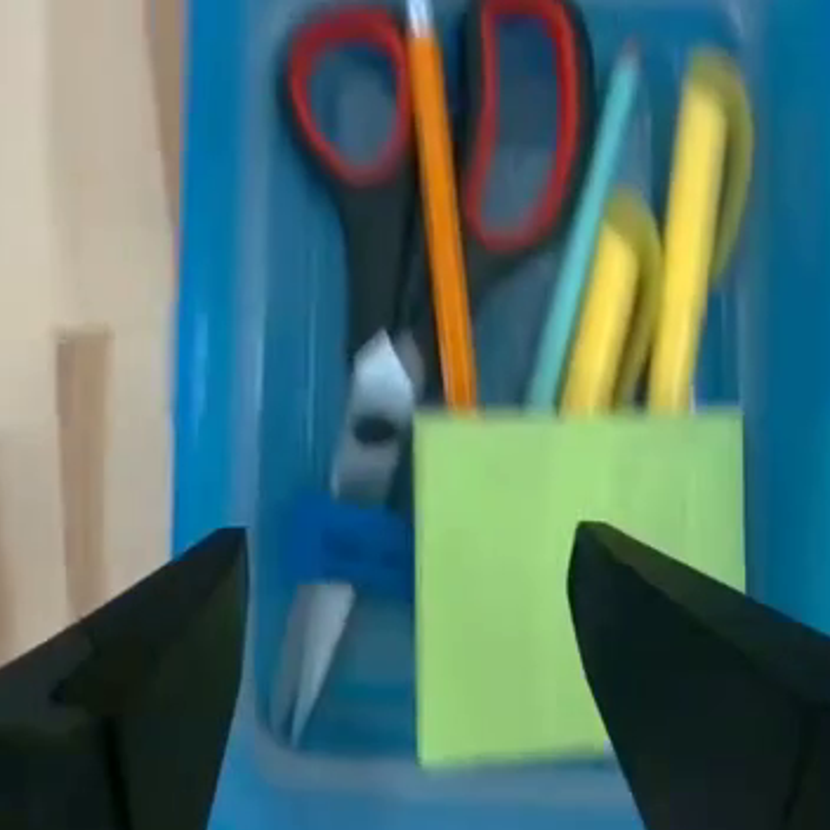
best vertical move in the frame to get away from the red-handled scissors at <378, 142>: down
For the orange pencil at <442, 213> versus the small blue eraser at <336, 541> in the camera frame, the vertical direction is up.
The correct sideways move for the gripper to line up with the orange pencil at <442, 213> is to the right.
In image coordinates, the gripper lies on the following side of the small blue eraser at <336, 541>: right.
